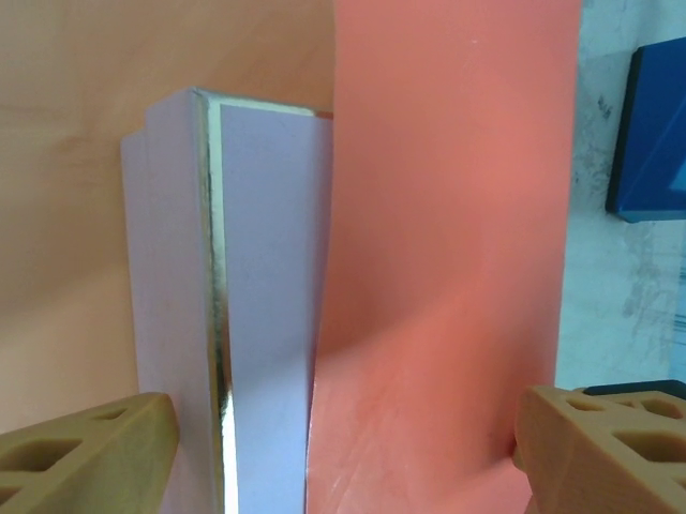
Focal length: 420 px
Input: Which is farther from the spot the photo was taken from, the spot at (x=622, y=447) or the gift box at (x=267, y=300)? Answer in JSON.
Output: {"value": "gift box at (x=267, y=300)"}
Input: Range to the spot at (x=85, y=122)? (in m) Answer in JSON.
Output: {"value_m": 0.119}
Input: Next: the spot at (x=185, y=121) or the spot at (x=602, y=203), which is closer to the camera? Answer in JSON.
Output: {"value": "spot at (x=185, y=121)"}
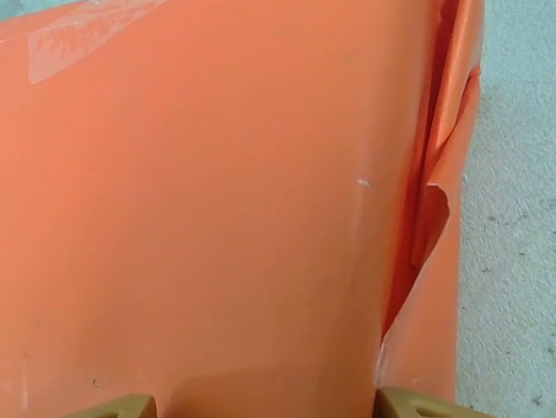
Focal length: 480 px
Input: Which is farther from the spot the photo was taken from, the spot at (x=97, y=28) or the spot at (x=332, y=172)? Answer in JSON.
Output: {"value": "spot at (x=97, y=28)"}
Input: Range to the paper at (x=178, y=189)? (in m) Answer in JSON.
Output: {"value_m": 0.101}
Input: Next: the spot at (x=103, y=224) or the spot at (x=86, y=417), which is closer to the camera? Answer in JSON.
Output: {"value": "spot at (x=86, y=417)"}
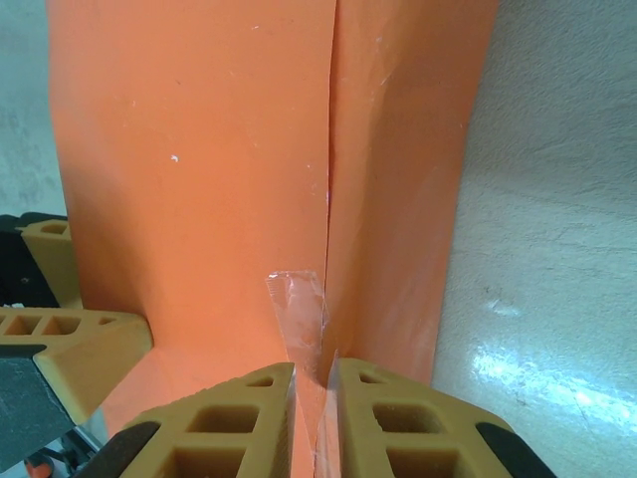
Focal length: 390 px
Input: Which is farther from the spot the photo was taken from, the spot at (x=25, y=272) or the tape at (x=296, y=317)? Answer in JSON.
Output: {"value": "spot at (x=25, y=272)"}
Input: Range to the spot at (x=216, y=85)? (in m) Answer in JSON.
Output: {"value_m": 0.094}
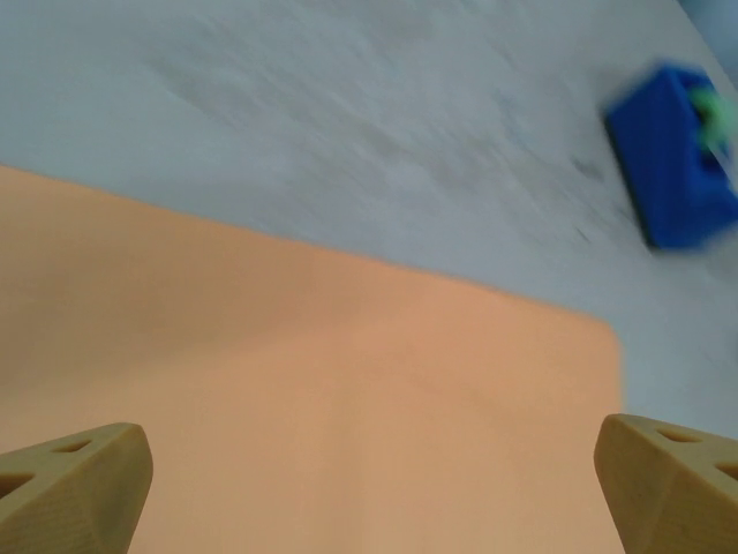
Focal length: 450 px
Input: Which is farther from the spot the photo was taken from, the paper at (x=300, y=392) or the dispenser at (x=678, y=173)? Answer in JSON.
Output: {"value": "dispenser"}
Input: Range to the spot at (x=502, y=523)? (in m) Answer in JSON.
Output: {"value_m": 0.256}
